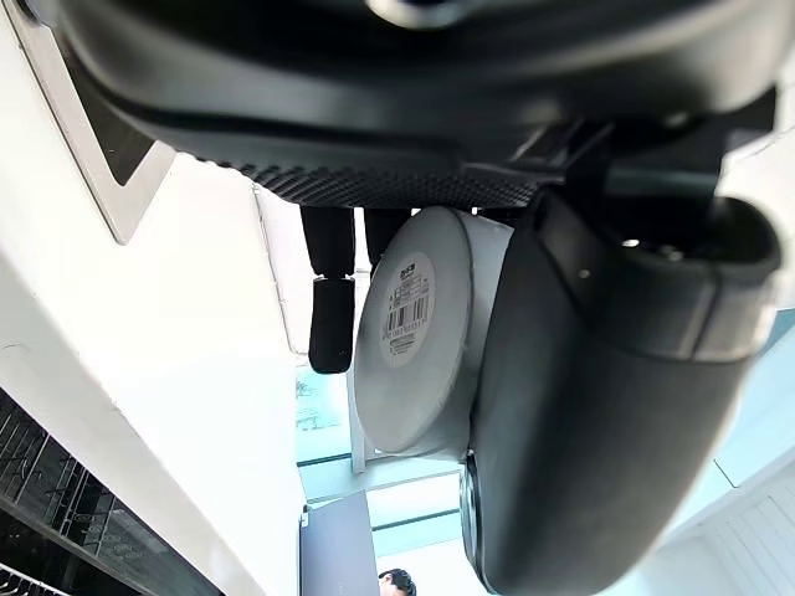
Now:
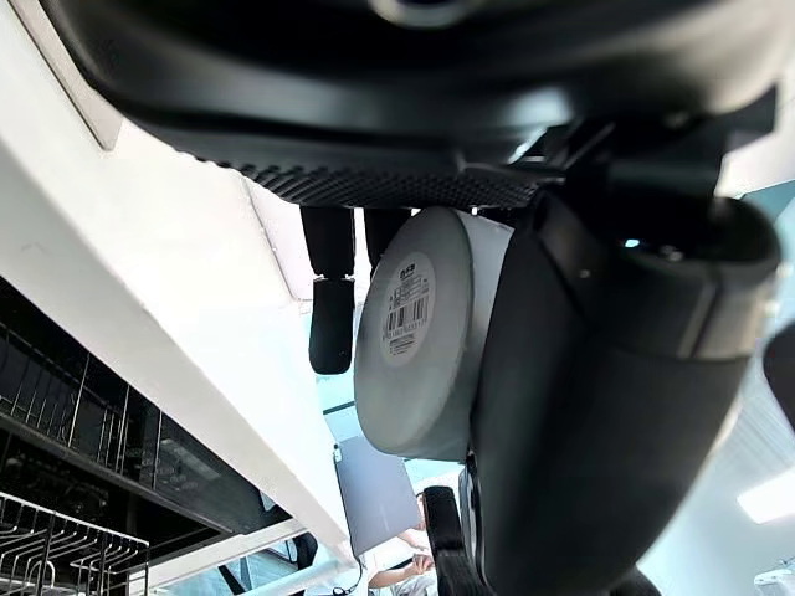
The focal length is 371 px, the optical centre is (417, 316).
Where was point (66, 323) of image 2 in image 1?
[35, 414]
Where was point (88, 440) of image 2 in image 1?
[37, 499]
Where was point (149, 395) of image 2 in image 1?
[104, 481]
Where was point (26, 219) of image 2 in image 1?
[15, 326]
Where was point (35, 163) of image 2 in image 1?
[36, 275]
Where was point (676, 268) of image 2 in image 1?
on the gripper
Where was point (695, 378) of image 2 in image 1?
on the gripper
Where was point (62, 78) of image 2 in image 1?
[89, 182]
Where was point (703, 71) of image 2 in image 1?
on the gripper
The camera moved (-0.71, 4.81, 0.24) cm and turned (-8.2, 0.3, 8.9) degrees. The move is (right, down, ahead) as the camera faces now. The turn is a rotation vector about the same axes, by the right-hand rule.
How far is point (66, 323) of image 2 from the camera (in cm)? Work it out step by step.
Same point in image 1: (35, 414)
Lens distortion: too large to triangulate
Estimated depth ≈ 18.5 cm
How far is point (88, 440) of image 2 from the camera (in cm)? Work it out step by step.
Same point in image 1: (37, 499)
Lens distortion: too large to triangulate
Estimated depth ≈ 30.9 cm
